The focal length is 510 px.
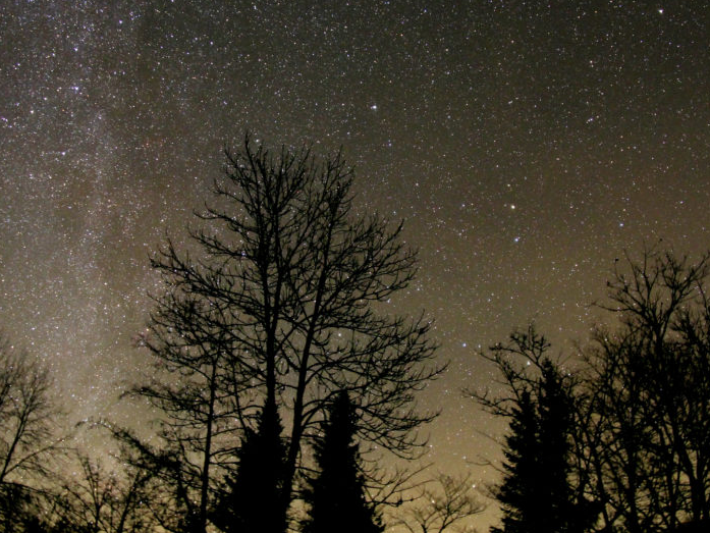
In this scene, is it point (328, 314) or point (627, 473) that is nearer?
point (328, 314)

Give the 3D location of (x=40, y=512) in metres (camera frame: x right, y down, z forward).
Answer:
(-10.55, 8.22, 16.82)

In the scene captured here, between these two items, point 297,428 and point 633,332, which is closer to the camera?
point 297,428

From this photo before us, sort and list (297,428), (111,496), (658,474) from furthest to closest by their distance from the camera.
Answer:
(111,496)
(658,474)
(297,428)

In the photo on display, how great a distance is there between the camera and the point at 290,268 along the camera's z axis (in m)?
7.62

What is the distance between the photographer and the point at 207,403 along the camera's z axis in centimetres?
689

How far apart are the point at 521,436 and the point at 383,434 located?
56.9 feet

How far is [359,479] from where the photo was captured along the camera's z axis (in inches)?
286

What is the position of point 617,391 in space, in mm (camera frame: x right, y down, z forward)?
(6626, 3167, 12715)

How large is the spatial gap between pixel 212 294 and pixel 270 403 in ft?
5.80

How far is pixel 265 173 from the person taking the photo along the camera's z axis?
7.90m

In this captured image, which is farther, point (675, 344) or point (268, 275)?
point (675, 344)

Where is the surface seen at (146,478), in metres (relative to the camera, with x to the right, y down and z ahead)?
(-2.90, 2.94, 6.98)

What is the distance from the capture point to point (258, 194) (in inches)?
309

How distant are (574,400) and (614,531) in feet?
12.3

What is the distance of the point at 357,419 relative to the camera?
7.32 meters

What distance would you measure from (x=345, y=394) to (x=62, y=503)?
41.8 ft

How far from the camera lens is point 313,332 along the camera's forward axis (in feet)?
24.4

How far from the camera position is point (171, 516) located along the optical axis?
7.56m

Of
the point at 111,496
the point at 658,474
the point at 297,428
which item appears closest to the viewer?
the point at 297,428

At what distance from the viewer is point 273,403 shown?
7.10 meters

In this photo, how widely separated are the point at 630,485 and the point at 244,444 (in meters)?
10.4

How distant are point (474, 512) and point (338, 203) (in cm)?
2560
